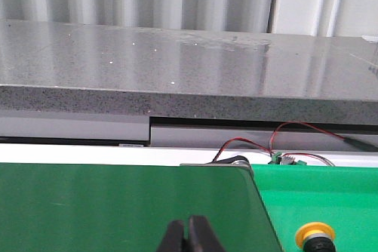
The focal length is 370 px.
the green conveyor belt at <96, 211> lateral side vs the fingertips = left
the green tray at <375, 200> lateral side vs the fingertips = right
measured depth of the green conveyor belt at <96, 211> = 0.31 metres
TCP approach distance the green tray at <375, 200> = 0.32 metres
